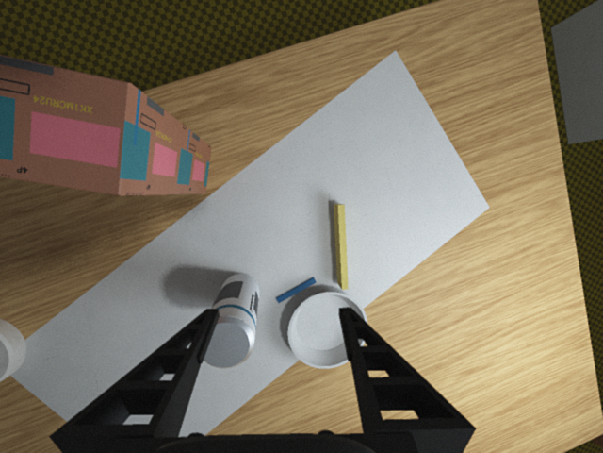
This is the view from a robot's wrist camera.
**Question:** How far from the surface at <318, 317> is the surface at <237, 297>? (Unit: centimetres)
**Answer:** 15.6 cm.

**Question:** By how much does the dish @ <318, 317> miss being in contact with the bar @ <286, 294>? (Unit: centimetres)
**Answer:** 1.3 cm.

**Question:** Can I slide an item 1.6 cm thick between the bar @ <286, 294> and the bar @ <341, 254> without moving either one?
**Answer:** Yes.

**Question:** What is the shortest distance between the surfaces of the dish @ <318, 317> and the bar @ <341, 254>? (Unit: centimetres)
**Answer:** 0.5 cm.

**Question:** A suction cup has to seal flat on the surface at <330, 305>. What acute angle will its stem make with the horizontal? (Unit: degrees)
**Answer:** 90 degrees.

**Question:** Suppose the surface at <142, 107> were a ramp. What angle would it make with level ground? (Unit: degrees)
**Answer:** 90 degrees.

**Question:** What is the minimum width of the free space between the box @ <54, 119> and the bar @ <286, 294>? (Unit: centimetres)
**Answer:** 17.8 cm.

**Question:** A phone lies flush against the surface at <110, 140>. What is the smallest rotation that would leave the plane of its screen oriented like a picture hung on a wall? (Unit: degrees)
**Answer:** 90 degrees.

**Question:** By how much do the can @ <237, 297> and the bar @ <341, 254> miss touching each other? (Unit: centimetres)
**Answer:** 11.7 cm.

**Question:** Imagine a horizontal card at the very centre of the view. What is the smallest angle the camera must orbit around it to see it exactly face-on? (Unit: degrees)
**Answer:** 11 degrees.

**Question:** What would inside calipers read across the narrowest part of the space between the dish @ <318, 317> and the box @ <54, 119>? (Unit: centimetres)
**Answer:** 19.9 cm.

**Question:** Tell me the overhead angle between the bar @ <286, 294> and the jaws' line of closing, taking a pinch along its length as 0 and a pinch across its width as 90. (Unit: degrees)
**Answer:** 27 degrees.

